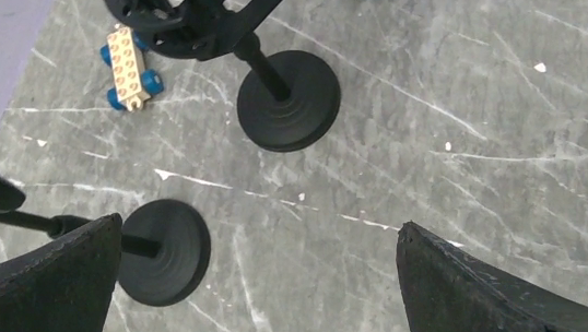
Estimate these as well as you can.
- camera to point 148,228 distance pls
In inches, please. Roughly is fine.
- Looks like 19 inches.
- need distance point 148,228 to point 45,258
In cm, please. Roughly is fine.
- I get 40 centimeters.
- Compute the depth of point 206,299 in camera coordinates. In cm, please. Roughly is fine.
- 46 centimeters, roughly.
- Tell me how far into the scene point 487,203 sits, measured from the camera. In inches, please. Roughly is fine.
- 16 inches or so.
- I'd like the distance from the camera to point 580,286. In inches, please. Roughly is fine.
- Its depth is about 15 inches.
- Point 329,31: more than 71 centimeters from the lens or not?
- No
